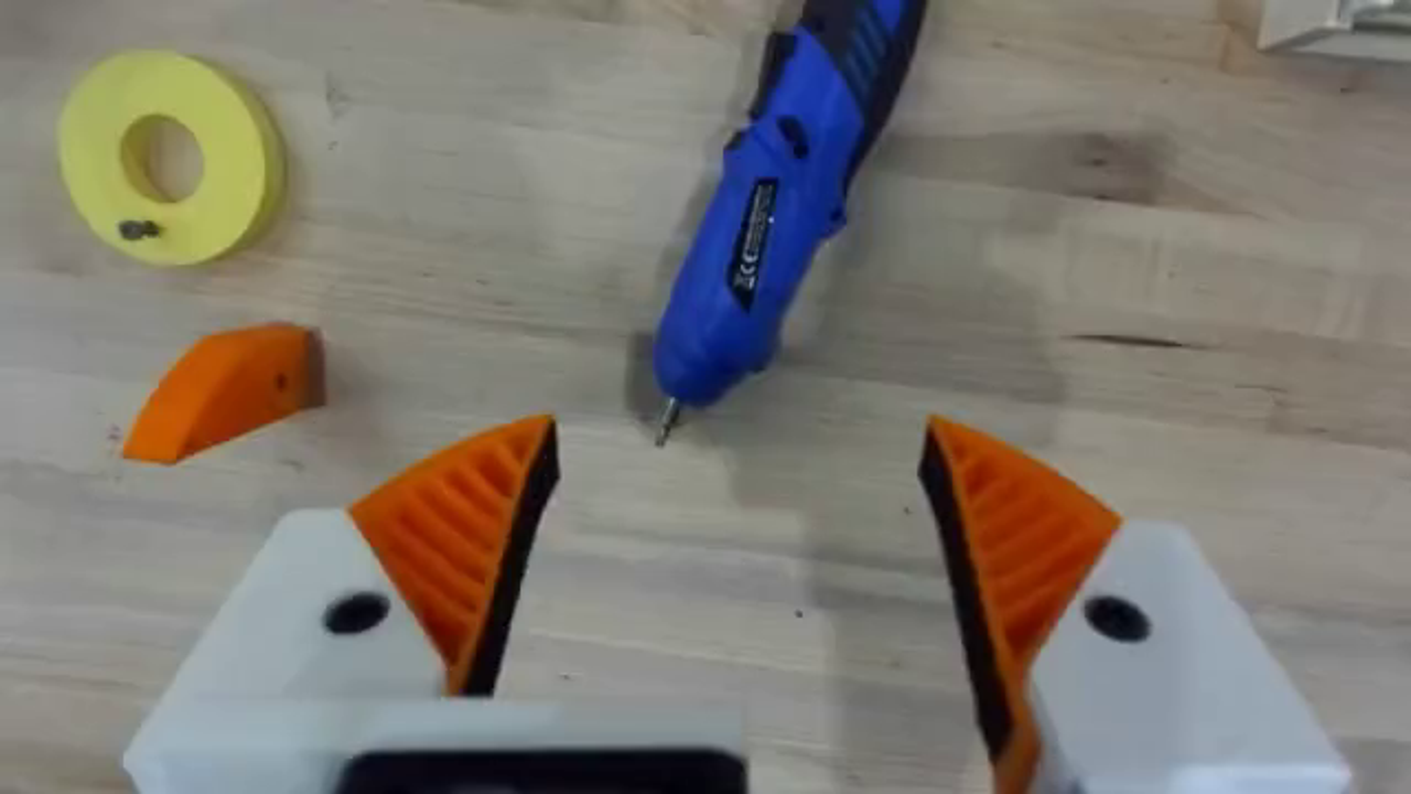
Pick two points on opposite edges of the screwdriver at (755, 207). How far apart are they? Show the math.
True span ~ 5.1 cm
Endpoints: (714, 191), (831, 237)
Apparent span = sqrt((831 - 714)**2 + (237 - 191)**2) = 126 px
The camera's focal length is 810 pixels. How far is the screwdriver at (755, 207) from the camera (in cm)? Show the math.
Distance from the camera = focal length * true span / apparent span = 810 * 5.1 / 126 = 32.8 cm
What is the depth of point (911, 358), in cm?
36.2
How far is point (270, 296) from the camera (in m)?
0.37
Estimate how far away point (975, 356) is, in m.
0.36
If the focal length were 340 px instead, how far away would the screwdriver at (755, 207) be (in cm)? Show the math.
Distance from the camera = focal length * true span / apparent span = 340 * 5.1 / 126 = 13.8 cm
